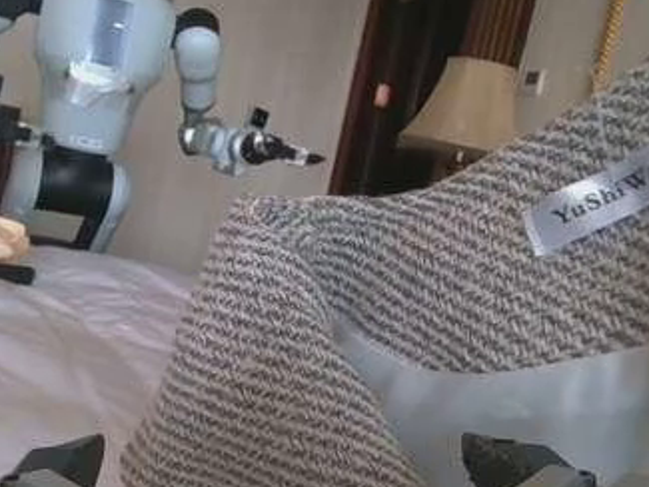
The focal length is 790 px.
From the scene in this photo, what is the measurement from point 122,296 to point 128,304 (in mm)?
42

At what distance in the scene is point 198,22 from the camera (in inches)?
68.89

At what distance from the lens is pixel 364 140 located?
3.873 meters

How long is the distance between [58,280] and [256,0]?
2.652 m

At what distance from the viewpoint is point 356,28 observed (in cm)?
390.8

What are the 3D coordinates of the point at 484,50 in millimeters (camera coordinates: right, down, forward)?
(590, -721, 3052)

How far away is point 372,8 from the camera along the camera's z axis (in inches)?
151.96

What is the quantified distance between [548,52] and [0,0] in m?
1.868

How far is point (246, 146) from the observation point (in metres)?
1.641

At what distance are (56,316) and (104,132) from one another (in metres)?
0.765

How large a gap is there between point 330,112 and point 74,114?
2.361 metres

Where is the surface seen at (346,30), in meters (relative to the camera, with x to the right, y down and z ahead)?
(0.097, -1.030, 3.885)

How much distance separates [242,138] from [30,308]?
0.768 m

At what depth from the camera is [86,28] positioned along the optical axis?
1592 mm

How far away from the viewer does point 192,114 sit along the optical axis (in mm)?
1944

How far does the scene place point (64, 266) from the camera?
1353 mm

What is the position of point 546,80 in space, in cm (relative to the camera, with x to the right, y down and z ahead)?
(74.0, -54.8, 276.5)

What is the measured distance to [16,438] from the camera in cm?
56.7
